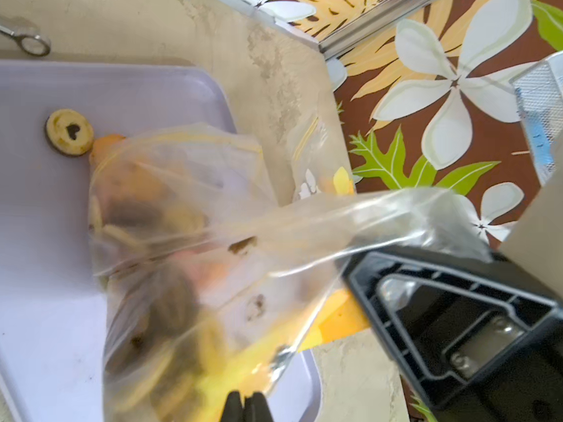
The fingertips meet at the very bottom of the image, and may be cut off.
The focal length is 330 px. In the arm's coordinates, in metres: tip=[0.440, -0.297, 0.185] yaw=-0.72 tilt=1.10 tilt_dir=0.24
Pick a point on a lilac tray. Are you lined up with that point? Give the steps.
Lilac tray: pixel (1, 196)
Spot straight below the gripper: (40, 384)
Offset right in the picture ≈ -0.042 m
Offset up in the picture ≈ 0.099 m
Picture right, in the arm's axes = (cos(yaw), sin(yaw)) = (cos(-0.72), sin(-0.72)) = (0.752, -0.659)
Picture up, in the arm's axes = (-sin(yaw), cos(yaw)) = (0.659, 0.752)
Move = offset right · picture right + offset up · picture up = -0.042 · (0.752, -0.659) + 0.099 · (0.659, 0.752) = (0.034, 0.102) m
Target = tip + move = (0.440, -0.297) + (0.034, 0.102) = (0.474, -0.195) m
Distance to move = √(0.034² + 0.102²) = 0.108 m
Lined up (within 0.02 m)? 0.108 ≥ 0.02, so no
